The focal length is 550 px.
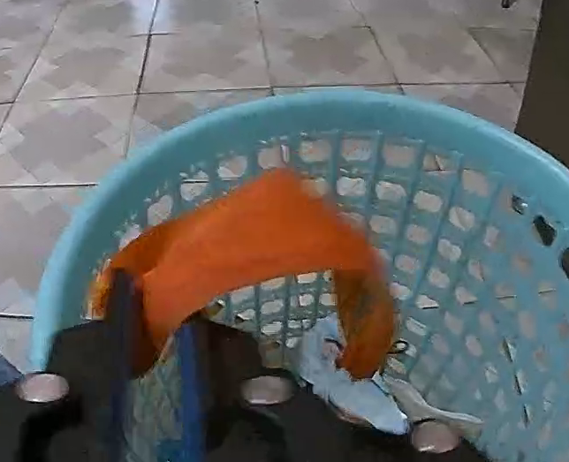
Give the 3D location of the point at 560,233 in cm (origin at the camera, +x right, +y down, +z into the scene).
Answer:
(14.2, 0.6, 25.4)

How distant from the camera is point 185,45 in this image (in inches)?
52.43

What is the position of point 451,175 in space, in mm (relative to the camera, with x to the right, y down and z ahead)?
(94, -28, 296)

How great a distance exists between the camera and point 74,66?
4.123ft

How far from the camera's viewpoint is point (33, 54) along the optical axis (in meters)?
1.305

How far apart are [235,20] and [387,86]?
50.6cm

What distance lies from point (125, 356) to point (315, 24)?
147.3cm

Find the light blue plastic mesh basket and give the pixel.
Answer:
(550, 295)

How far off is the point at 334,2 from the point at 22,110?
38.12 inches

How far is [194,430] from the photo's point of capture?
81mm

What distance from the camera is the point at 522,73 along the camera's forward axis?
4.241ft

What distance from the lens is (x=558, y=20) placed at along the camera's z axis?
0.687m

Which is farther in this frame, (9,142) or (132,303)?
(9,142)

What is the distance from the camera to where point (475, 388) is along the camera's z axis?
0.332 meters

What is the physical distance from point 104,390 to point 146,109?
1114 millimetres

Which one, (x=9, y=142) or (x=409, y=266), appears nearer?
(x=409, y=266)

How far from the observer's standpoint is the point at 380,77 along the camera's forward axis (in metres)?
1.242

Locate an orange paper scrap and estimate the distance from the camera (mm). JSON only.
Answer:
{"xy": [241, 260], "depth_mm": 118}
